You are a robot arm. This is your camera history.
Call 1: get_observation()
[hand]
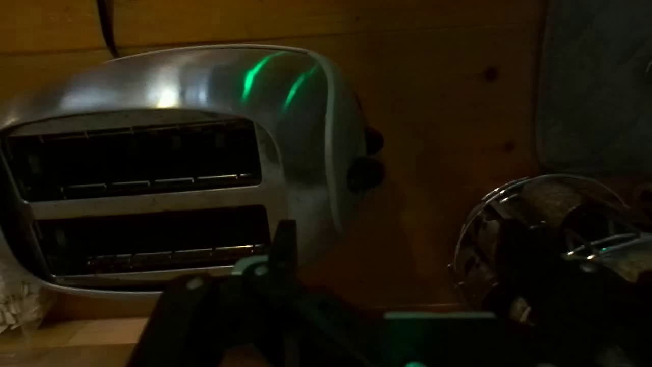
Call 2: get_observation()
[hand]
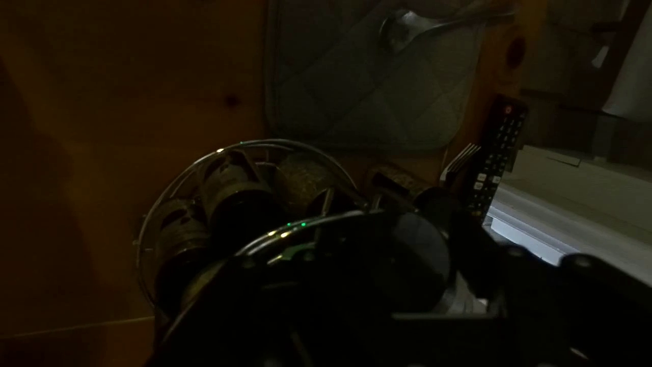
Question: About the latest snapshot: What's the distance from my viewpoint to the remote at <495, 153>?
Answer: Maybe 39.6 cm.

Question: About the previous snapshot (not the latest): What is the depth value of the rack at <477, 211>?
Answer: 38.0 cm, roughly.

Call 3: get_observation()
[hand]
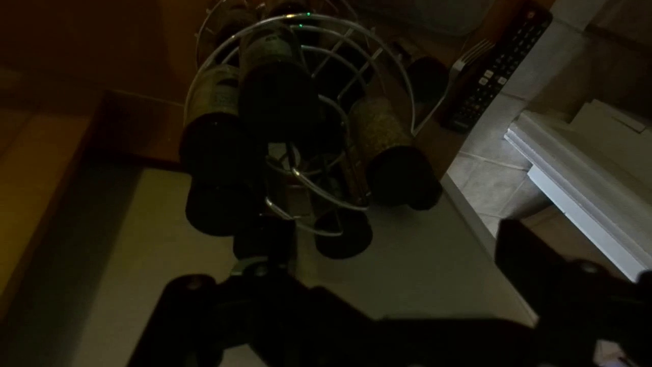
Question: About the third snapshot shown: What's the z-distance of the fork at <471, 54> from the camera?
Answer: Roughly 45.5 cm from the viewpoint.

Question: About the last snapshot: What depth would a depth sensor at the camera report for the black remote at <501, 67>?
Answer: I'd estimate 45.2 cm.

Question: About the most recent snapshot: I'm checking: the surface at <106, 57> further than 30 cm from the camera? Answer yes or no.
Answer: yes

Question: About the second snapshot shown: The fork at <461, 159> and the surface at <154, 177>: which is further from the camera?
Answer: The fork at <461, 159>, by depth.

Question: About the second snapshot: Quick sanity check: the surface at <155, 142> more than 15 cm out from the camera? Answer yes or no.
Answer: yes

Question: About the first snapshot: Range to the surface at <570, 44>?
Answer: Around 34.4 cm.

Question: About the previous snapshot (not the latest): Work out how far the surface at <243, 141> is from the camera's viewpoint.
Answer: 29.8 cm, roughly.

